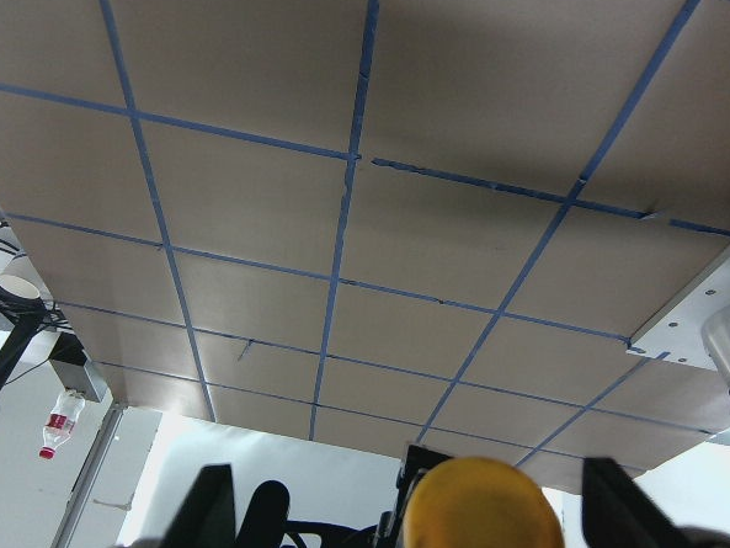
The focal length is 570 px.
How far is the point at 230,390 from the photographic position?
121.9 centimetres

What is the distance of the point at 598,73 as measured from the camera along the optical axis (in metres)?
0.492

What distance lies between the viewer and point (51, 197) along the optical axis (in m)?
0.752

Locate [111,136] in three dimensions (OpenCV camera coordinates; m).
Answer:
(-0.286, -0.156, 0.642)

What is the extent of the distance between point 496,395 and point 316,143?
2.081 feet

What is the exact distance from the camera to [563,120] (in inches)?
21.11

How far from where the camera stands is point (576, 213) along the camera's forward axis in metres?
0.634

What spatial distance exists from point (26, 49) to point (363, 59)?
0.339 metres

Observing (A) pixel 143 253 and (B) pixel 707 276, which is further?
(A) pixel 143 253

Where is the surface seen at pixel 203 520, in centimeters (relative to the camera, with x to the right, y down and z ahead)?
(-3.3, 5.1, 11.8)

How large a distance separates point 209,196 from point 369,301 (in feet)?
0.912

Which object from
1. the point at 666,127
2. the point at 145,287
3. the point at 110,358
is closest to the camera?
the point at 666,127

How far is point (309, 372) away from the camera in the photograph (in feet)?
3.551

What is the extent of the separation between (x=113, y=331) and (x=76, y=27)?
2.170ft

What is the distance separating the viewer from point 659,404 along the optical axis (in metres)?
0.973

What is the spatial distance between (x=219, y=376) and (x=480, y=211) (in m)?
0.718

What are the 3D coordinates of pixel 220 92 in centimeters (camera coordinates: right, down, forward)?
(-14.4, -18.1, 57.0)

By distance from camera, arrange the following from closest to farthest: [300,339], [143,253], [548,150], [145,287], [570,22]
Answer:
[570,22] < [548,150] < [143,253] < [145,287] < [300,339]

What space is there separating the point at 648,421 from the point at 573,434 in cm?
14.8

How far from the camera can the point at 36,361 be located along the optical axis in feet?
4.175

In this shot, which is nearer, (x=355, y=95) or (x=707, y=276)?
(x=355, y=95)

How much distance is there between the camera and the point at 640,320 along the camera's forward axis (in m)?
0.782

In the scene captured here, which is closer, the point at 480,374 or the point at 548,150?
the point at 548,150
